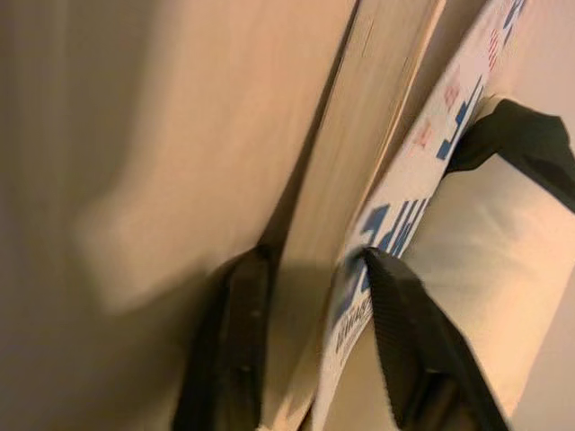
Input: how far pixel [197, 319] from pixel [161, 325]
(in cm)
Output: 1.2
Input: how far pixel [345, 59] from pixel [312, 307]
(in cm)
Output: 6.3
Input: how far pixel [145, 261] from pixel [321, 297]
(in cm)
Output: 4.9
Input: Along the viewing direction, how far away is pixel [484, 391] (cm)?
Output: 6.6
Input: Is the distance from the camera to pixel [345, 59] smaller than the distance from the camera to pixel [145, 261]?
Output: no
